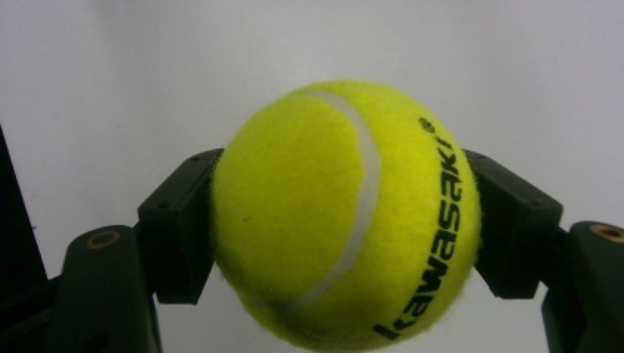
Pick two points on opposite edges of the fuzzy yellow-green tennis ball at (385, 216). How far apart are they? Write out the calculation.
True size ≈ 6.2 cm
Edge pixels: (214, 216), (479, 216)
Size in the image = 479 − 214 = 265 px
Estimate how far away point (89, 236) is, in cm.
7.1
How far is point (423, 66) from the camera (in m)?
0.218
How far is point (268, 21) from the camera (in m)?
0.214
